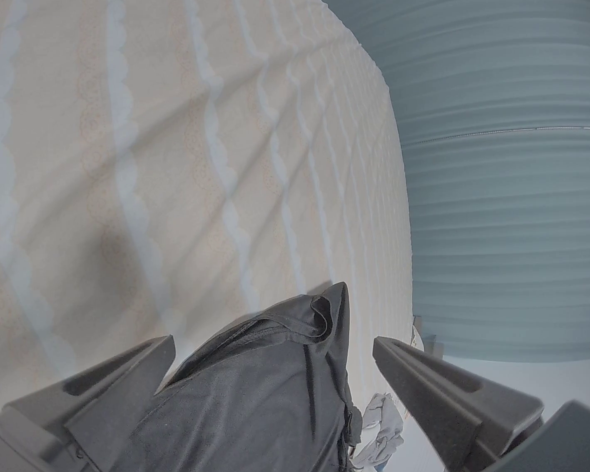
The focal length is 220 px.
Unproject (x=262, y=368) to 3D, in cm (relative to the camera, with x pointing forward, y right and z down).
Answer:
(19.3, -3.0, 13.2)

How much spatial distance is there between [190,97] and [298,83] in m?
0.191

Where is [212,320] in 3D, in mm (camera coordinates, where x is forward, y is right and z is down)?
(155, -64, 67)

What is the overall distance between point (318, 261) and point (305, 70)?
0.948ft

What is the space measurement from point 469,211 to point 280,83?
4.938ft

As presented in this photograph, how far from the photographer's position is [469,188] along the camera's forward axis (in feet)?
3.807

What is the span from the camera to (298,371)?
24.3 centimetres

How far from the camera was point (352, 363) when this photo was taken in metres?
0.390

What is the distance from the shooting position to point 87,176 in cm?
8.6

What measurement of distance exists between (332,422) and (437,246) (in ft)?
4.664

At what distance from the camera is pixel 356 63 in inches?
20.60

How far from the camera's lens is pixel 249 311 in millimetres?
189

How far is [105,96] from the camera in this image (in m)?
0.088

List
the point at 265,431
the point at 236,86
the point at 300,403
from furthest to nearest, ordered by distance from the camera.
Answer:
1. the point at 300,403
2. the point at 265,431
3. the point at 236,86

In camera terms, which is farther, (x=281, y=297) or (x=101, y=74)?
(x=281, y=297)

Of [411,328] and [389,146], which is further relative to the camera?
[411,328]

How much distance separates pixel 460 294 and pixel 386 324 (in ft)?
3.919

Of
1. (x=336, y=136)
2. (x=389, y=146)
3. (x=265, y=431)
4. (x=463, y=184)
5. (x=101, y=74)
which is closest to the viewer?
(x=101, y=74)

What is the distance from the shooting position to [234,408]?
16.1 cm

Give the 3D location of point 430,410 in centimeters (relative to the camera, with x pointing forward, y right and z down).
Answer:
(5.1, 4.4, 5.4)

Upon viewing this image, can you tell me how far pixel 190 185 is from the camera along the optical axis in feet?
0.474

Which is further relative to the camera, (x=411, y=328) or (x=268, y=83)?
(x=411, y=328)
